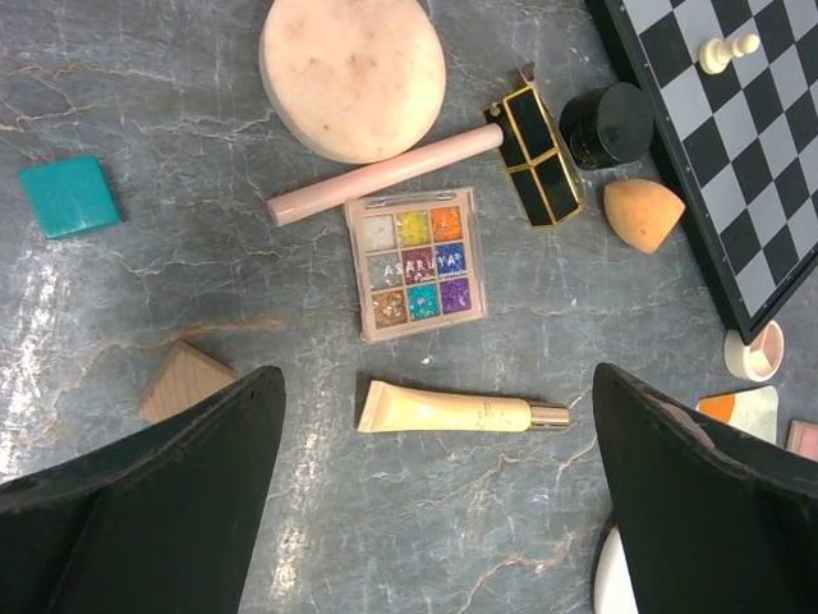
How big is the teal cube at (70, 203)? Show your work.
True size ≈ 2.5 cm
Edge pixels: (59, 162), (78, 232)
Size in pixels = √((78 − 59)² + (232 − 162)²) = 73 px
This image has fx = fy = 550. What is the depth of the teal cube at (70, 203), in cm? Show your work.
Depth = focal length × true size ÷ size in pixels = 550 × 2.5 ÷ 73 = 18.8 cm
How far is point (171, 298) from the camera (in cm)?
23.9
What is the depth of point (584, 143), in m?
0.316
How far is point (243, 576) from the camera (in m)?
0.118
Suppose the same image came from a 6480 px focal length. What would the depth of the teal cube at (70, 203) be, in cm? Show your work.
Depth = focal length × true size ÷ size in pixels = 6480 × 2.5 ÷ 73 = 221.9 cm
